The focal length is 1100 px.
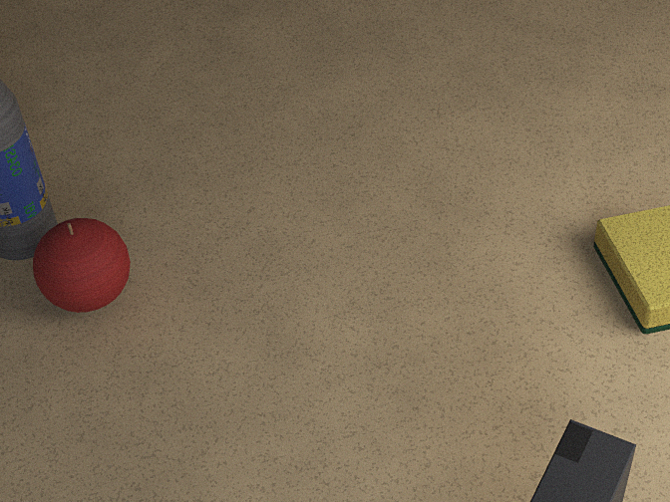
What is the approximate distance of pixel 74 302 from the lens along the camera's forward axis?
839mm

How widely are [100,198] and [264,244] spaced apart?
16.3 centimetres

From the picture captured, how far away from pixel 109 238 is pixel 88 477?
0.187 metres

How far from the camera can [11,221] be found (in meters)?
0.890

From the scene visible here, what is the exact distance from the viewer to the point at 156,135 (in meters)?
1.027

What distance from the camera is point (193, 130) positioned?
1.028 metres

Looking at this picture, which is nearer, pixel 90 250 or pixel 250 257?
pixel 90 250

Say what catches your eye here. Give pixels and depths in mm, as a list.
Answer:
- sponge (660, 269): 833 mm

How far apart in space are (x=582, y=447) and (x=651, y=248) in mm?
325

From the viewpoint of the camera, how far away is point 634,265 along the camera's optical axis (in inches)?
32.96

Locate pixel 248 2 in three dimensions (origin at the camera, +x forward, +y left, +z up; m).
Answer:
(1.175, 0.092, 0.266)

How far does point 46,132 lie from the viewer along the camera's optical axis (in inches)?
40.92

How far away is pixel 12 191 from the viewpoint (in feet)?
2.856

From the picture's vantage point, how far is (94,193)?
97.5cm

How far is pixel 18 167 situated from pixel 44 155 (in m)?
0.157

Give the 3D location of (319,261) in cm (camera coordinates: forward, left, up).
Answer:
(90.1, 1.3, -0.9)
